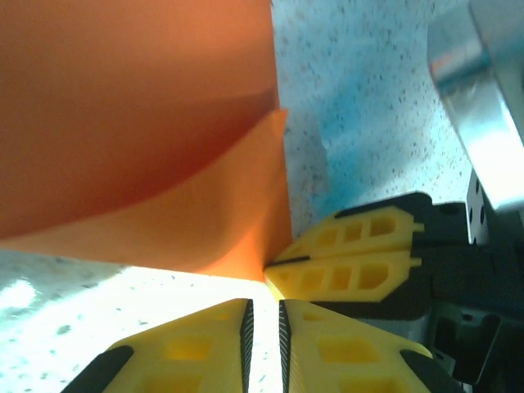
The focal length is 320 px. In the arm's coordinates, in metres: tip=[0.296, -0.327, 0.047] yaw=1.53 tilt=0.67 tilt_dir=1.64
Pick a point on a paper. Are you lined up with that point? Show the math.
Paper: at (164, 164)
Spot straight below the gripper: (210, 261)
Error right in the image ≈ -0.013 m
Error up in the image ≈ 0.040 m
Image right, in the arm's axes = (cos(yaw), sin(yaw)) = (cos(1.53), sin(1.53)) = (0.041, 0.999)
Image up, in the arm's axes = (-sin(yaw), cos(yaw)) = (-0.999, 0.041)
Move = error right × image right + error up × image up = -0.013 × (0.041, 0.999) + 0.040 × (-0.999, 0.041) = (-0.040, -0.011) m
Goal = tip + move = (0.296, -0.327) + (-0.040, -0.011) = (0.256, -0.338) m
Length of the move = √((-0.040)² + (-0.011)²) = 0.041 m
Lined up (within 0.02 m)? 0.041 ≥ 0.02, so no
